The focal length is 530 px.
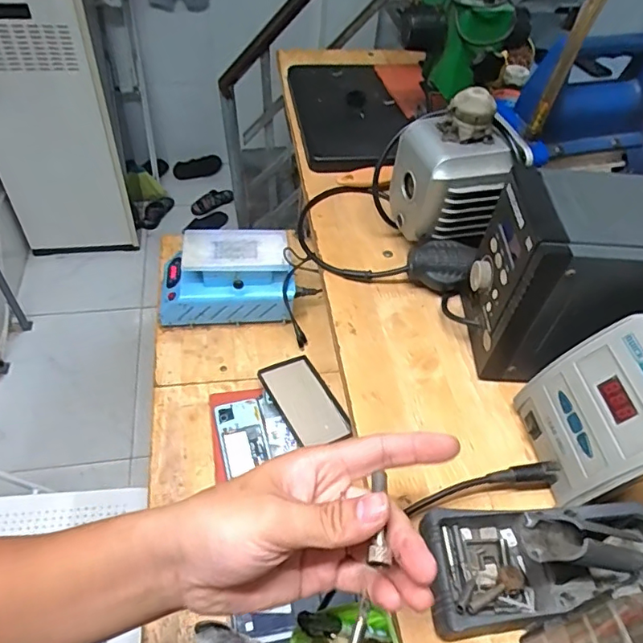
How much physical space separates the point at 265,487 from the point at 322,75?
2.174 feet

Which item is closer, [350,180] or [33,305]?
[350,180]

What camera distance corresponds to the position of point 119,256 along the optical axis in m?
1.997

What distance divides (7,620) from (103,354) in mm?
1529

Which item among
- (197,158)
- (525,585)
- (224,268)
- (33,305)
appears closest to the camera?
(525,585)

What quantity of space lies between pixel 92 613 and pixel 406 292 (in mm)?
388

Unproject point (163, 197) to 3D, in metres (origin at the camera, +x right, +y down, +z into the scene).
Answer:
(-0.650, -0.511, 2.188)

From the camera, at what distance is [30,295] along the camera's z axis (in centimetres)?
182.6

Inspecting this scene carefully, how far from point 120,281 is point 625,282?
1.819m

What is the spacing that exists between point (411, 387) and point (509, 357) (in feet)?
0.291

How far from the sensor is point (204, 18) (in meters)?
1.831

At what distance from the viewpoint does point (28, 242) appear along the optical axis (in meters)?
1.867

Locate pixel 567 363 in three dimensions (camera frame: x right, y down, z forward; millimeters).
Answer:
(192, 33, 415)

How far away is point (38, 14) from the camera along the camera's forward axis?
131.6 centimetres

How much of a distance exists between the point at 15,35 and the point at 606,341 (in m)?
1.669

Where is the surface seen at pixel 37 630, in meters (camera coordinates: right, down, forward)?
(-0.161, 0.176, 0.302)

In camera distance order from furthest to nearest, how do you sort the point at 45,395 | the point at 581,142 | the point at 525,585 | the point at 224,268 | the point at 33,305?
the point at 33,305, the point at 45,395, the point at 224,268, the point at 581,142, the point at 525,585

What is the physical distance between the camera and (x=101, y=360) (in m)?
1.714

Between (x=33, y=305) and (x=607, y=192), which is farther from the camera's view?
(x=33, y=305)

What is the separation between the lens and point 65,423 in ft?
5.104

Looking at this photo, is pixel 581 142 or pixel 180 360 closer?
pixel 581 142

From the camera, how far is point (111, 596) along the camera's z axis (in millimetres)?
293

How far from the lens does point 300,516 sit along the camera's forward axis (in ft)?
0.880
